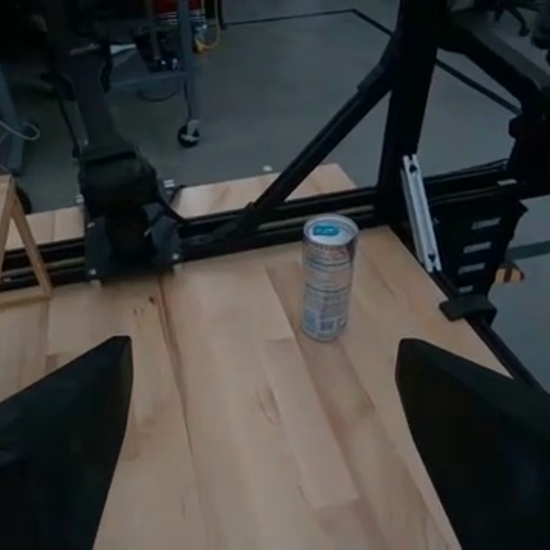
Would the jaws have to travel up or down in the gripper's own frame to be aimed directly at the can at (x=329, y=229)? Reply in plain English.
To aim directly at the can at (x=329, y=229), the end effector must shift, in its own frame, down.
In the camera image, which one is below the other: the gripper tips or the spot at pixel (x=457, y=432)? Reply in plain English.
In the camera image, the spot at pixel (x=457, y=432) is below the gripper tips.
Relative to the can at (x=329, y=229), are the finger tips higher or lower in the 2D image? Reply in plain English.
The finger tips are lower in the 2D image.
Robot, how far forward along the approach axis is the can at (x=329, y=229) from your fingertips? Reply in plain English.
The can at (x=329, y=229) lies ahead of the gripper tips, along the gripper axis, by 0.374 m.
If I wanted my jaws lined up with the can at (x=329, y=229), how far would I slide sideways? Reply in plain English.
Taken left-right from the claw, the can at (x=329, y=229) is located 0.083 m right.
